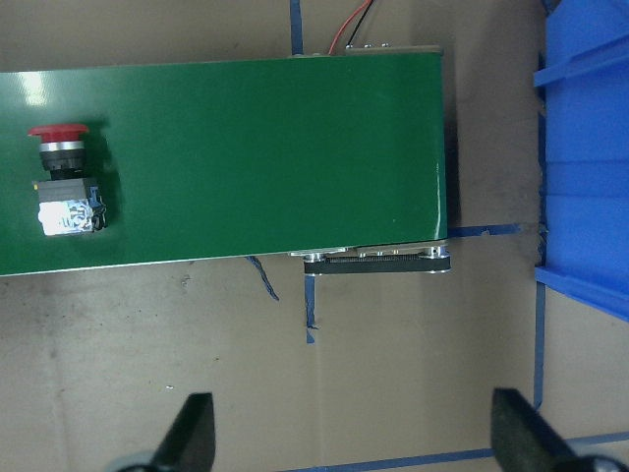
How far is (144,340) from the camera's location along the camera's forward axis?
434 millimetres

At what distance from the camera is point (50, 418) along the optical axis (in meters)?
0.43

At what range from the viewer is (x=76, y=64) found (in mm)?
399

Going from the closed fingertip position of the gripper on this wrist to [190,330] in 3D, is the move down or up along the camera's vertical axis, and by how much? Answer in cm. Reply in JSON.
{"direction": "down", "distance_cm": 3.3}

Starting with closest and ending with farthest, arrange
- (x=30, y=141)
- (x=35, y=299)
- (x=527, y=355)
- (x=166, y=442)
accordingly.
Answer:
(x=166, y=442) → (x=30, y=141) → (x=35, y=299) → (x=527, y=355)

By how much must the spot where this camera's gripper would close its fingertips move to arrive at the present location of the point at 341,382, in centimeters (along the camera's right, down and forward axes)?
(1.3, 8.9, 29.9)

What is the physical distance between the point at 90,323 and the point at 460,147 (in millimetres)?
388

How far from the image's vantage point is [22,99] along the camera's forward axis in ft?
1.10

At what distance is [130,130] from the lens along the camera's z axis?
346 mm

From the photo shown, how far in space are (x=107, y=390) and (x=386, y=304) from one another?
0.924 feet

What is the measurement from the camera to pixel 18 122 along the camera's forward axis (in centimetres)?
33.8

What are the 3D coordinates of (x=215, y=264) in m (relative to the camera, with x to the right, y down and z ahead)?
(-0.095, 0.026, 0.432)

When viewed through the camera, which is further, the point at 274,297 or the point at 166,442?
the point at 274,297

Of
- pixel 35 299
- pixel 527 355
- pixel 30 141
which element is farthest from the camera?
pixel 527 355

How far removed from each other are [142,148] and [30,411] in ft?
0.93

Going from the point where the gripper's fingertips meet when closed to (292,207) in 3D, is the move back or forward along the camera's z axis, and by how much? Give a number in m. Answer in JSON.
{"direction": "forward", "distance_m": 0.203}

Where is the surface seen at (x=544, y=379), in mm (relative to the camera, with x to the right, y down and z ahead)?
(241, 151, 482)

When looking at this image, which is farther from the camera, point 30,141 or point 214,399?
point 214,399

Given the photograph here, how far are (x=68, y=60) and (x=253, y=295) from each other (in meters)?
0.27

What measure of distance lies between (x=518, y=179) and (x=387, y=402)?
10.22 inches

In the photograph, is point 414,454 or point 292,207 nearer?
point 292,207

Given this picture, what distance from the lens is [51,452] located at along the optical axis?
0.44 metres

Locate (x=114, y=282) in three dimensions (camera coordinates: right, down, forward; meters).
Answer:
(-0.188, 0.043, 0.425)

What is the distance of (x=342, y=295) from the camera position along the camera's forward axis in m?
0.45

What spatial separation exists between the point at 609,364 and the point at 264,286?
378 millimetres

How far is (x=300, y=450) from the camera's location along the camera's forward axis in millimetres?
464

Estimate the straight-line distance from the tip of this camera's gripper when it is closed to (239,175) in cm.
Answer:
23.4
